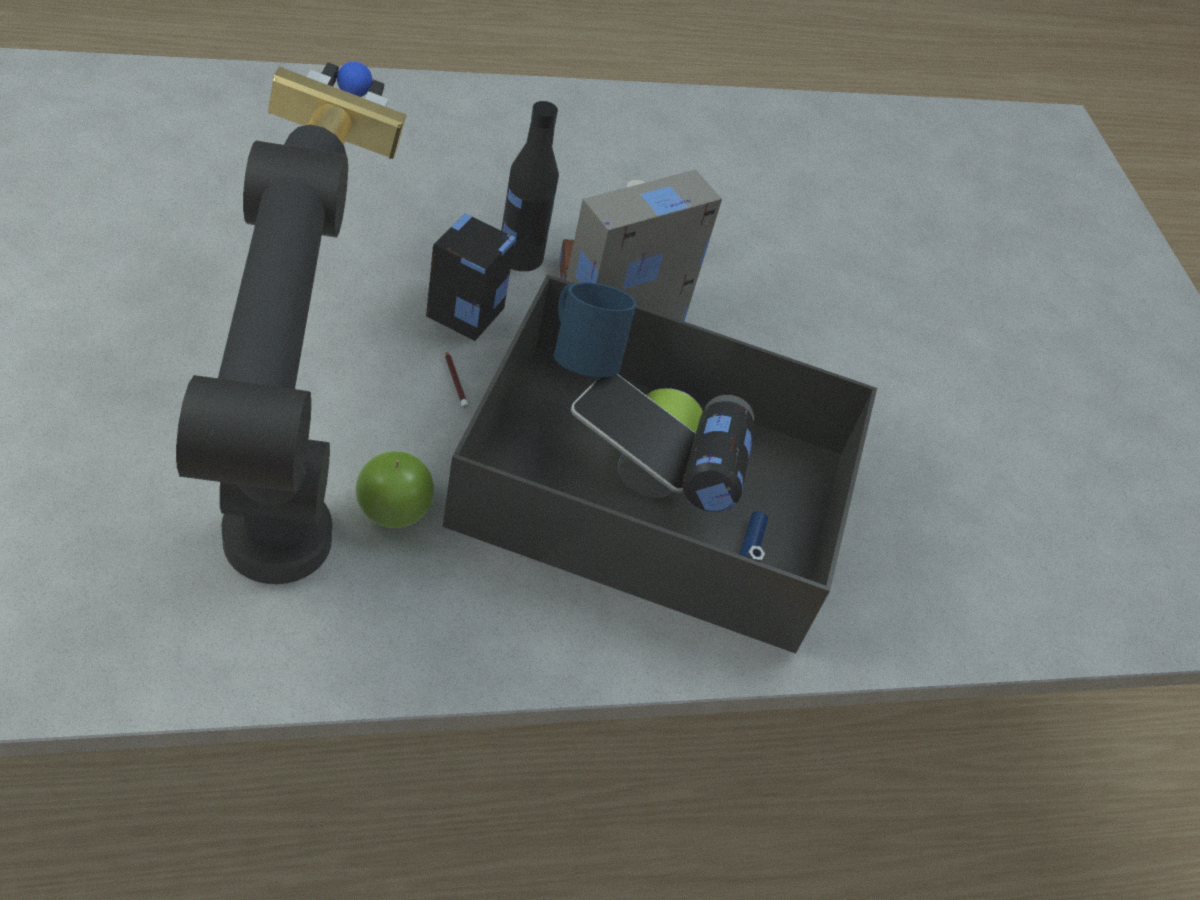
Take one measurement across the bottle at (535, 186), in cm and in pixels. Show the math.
Physical size ≈ 5.8 cm
Opposite edges: (508, 182), (555, 189)
Apparent size = sqrt((555 - 508)^2 + (189 - 182)^2) = 48 px
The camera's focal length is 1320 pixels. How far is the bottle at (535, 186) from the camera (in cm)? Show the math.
Depth = focal length * physical size / apparent size = 1320 * 5.8 / 48 = 159.5 cm
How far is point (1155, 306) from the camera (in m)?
1.88
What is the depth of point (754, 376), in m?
1.54
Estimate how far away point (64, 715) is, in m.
1.21
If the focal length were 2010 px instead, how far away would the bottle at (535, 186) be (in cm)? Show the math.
Depth = focal length * physical size / apparent size = 2010 * 5.8 / 48 = 242.9 cm
